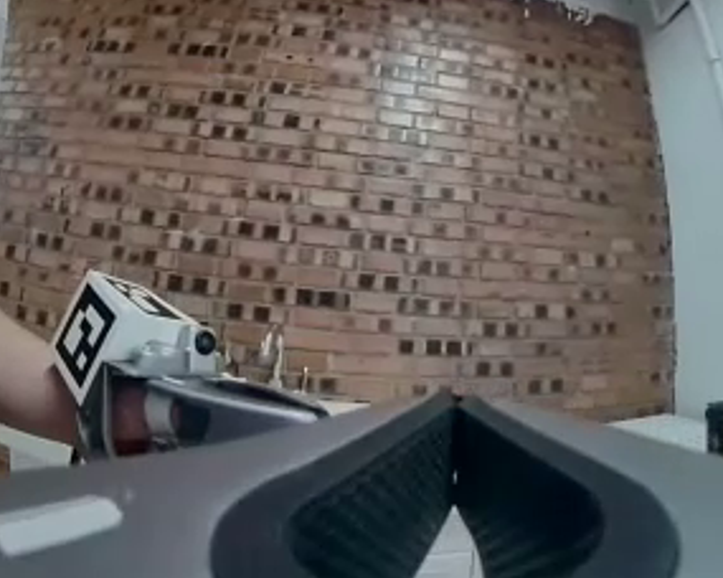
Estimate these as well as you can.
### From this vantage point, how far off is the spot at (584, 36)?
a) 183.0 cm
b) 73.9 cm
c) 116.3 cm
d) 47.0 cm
c) 116.3 cm

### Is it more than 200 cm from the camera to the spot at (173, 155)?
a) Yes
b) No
b) No

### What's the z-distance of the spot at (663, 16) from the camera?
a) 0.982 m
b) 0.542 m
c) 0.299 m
a) 0.982 m

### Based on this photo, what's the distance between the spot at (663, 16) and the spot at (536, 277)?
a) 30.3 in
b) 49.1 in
b) 49.1 in

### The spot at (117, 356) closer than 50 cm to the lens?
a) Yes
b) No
a) Yes

